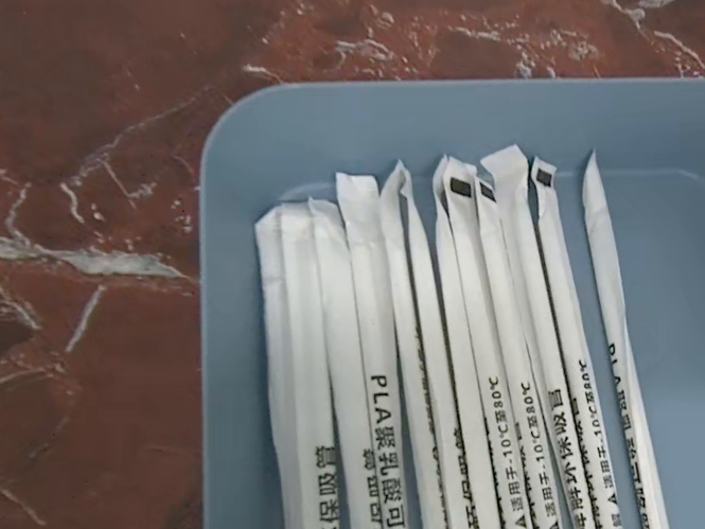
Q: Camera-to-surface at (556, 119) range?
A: Roughly 23.3 centimetres from the viewpoint.
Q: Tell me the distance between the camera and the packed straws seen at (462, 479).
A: Maybe 21.1 centimetres.
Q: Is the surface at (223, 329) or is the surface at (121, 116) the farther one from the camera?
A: The farther one is the surface at (121, 116).
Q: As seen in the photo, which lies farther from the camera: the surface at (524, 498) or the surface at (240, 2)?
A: Looks like the surface at (240, 2).
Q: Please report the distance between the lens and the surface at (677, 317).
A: I'd estimate 23.0 centimetres.
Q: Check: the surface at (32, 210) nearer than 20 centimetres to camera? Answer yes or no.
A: No.
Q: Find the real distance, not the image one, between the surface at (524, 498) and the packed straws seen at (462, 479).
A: Best guess: 2.0 centimetres.
